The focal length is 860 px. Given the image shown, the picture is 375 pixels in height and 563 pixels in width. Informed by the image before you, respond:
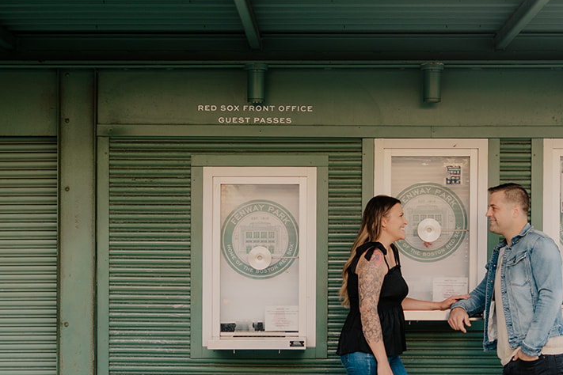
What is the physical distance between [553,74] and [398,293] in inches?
72.3

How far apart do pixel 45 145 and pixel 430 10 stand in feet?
8.59

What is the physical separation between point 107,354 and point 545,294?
2754mm

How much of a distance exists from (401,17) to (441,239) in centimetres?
150

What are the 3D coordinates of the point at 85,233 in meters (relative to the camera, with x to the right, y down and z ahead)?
(-1.28, 0.30, 5.56)

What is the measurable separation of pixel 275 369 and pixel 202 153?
4.88 ft

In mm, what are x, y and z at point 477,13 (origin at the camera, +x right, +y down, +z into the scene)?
(1154, -1028, 5071)

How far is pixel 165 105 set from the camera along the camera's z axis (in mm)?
5579

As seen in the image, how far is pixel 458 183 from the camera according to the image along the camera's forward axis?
5681 millimetres

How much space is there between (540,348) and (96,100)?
3095 millimetres

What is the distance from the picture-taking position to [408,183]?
570 centimetres

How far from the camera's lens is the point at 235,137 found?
18.4ft

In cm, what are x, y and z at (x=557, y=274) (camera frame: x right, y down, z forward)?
(153, 48, 487)

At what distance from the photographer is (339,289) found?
566cm

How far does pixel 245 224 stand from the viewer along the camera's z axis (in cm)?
567

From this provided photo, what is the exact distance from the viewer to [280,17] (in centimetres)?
510

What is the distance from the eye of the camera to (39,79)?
5566 millimetres

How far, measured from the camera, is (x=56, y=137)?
559cm
